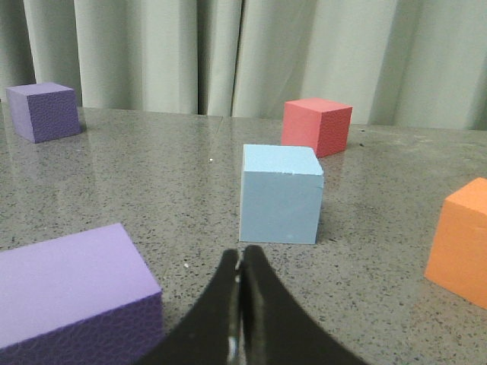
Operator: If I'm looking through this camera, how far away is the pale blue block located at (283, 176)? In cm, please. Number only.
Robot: 27.0
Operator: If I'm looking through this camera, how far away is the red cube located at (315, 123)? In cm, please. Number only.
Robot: 45.2
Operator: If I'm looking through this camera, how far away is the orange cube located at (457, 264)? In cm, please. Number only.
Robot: 24.2
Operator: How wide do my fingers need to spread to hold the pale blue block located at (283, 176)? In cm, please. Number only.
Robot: 6.0
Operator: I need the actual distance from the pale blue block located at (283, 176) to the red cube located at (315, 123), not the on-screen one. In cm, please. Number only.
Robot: 20.1
